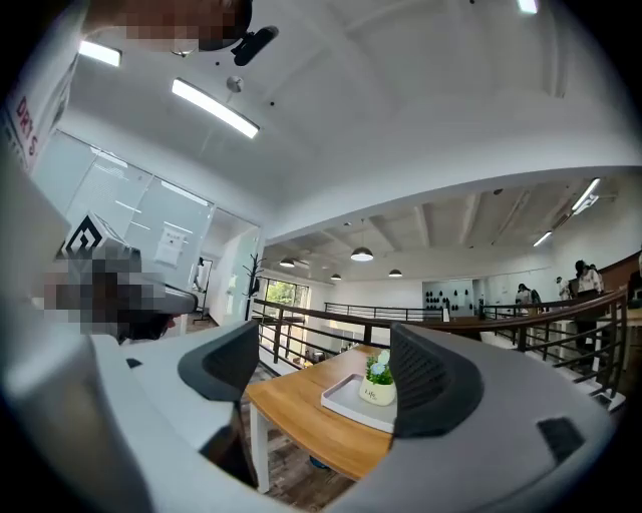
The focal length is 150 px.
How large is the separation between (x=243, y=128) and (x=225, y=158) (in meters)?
1.310

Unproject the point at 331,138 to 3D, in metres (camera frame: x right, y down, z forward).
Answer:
(0.154, -1.981, 2.243)

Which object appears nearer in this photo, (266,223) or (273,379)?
(273,379)

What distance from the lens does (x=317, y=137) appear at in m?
2.249

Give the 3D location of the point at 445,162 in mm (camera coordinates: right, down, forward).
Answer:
(1210, -897, 1115)

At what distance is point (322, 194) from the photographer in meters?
2.212

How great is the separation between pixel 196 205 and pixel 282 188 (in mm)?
1845

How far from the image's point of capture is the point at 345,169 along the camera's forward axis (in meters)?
2.050

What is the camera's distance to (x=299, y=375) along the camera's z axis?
1.872 feet

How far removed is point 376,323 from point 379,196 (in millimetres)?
1264

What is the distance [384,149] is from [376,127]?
642mm

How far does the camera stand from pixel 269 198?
2995mm

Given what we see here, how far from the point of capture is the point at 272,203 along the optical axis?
3036 millimetres

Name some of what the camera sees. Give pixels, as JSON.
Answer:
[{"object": "flower", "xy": [378, 384]}]

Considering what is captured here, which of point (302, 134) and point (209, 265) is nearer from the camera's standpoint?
point (302, 134)

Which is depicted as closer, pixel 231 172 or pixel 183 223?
pixel 183 223

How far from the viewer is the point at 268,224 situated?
289.6 cm

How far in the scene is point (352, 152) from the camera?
206.5cm
